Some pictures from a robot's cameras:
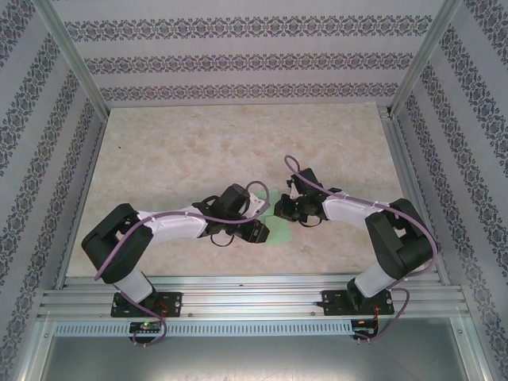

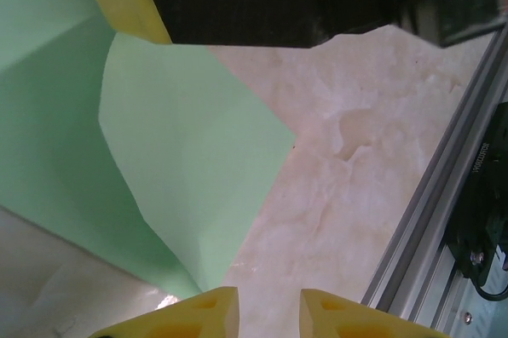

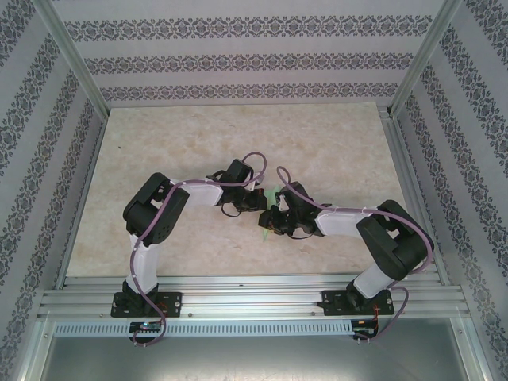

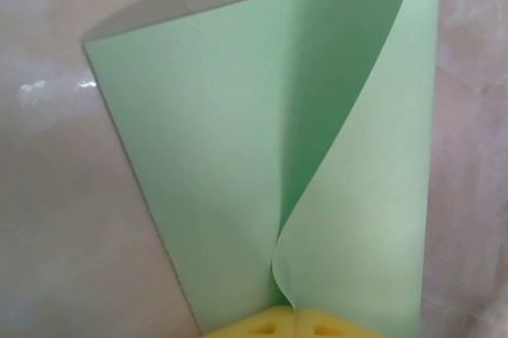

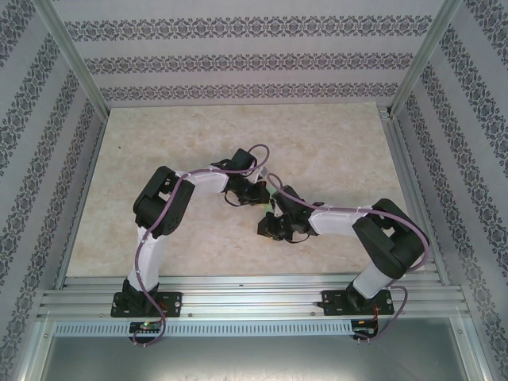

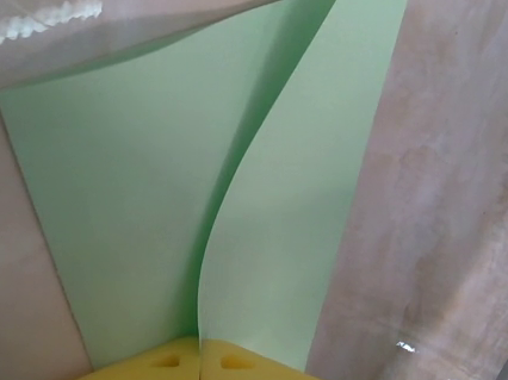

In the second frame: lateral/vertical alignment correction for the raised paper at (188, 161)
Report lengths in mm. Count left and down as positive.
34, -18

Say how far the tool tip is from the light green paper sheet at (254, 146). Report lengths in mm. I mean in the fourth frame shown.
42

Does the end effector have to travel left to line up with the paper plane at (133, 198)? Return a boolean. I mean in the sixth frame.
True

